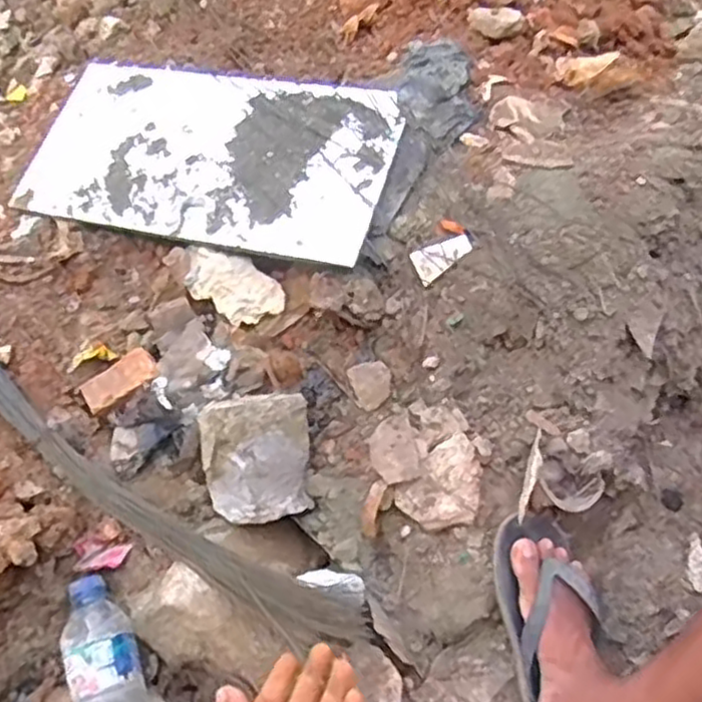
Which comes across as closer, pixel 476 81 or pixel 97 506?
pixel 97 506

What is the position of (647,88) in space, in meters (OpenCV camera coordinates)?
(0.443, -0.392, 1.080)

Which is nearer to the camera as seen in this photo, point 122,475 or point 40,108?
point 122,475

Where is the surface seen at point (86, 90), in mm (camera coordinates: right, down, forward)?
(-384, -380, 1103)

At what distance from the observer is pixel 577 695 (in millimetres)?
728

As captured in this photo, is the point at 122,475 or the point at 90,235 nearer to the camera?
the point at 122,475

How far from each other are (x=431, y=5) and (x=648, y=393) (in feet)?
2.011

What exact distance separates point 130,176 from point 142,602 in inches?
21.09

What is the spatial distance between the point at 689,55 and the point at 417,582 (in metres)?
0.918

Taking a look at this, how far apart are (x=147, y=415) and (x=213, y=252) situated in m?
0.215

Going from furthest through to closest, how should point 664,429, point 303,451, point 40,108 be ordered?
1. point 40,108
2. point 664,429
3. point 303,451

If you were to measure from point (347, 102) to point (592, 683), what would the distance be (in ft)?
2.354

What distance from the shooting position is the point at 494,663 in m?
0.832

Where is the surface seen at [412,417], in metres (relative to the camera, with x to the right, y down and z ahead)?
(0.071, 0.076, 0.850)

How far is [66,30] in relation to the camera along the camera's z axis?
53.18 inches

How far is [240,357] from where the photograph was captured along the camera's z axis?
0.871 metres

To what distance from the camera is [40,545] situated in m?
0.777

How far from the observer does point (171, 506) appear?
0.844 meters

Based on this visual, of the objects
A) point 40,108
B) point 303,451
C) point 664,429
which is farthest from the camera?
point 40,108

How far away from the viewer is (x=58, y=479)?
841 mm

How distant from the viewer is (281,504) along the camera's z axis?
81.8 cm

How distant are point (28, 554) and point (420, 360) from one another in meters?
0.445

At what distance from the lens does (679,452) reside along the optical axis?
93.6 centimetres
